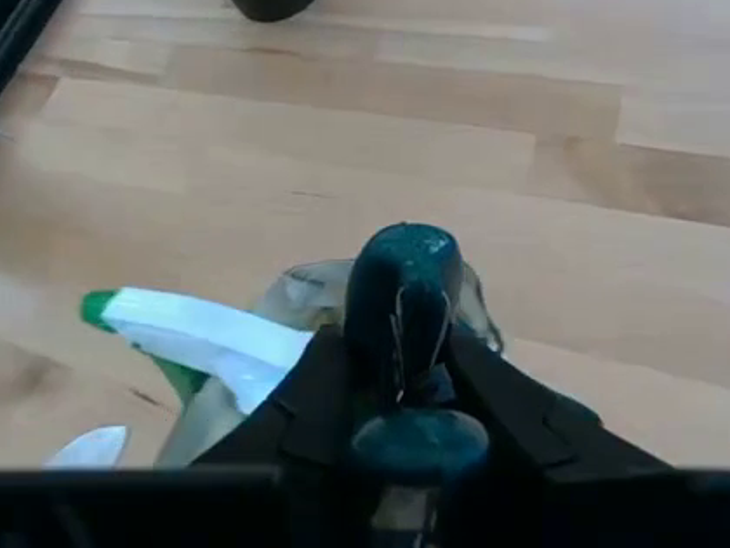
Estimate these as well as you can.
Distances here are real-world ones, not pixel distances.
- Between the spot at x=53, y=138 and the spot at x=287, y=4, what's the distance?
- 0.232 metres
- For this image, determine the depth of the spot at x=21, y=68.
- 0.521 metres
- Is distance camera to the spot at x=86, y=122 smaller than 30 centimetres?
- no
